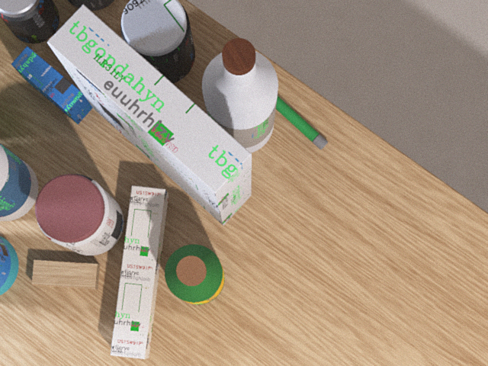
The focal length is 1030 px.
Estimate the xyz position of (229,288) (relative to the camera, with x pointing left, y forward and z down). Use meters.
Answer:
(0.016, 1.183, 0.121)

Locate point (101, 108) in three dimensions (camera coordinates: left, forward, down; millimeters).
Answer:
(153, 1106, -80)

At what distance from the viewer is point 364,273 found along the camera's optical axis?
1184 millimetres

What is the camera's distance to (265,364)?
1170 mm

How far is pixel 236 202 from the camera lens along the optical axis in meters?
1.121

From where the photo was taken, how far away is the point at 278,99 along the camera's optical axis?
3.940ft

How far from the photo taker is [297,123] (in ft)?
3.927

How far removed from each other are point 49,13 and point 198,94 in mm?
195

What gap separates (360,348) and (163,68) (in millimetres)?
386

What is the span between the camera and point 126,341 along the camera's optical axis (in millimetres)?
1128

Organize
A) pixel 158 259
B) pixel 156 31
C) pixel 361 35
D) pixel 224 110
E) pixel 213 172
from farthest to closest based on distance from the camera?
pixel 361 35 > pixel 158 259 > pixel 156 31 > pixel 224 110 > pixel 213 172

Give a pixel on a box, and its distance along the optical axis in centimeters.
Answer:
[139,272], 113.9 centimeters

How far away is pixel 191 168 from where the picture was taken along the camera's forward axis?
2.999ft

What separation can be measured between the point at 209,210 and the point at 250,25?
2.797 ft

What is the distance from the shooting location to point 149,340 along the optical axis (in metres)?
1.160

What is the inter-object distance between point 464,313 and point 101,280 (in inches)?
16.42

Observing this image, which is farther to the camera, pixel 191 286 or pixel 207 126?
pixel 191 286

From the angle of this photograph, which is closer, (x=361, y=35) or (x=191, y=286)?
(x=191, y=286)
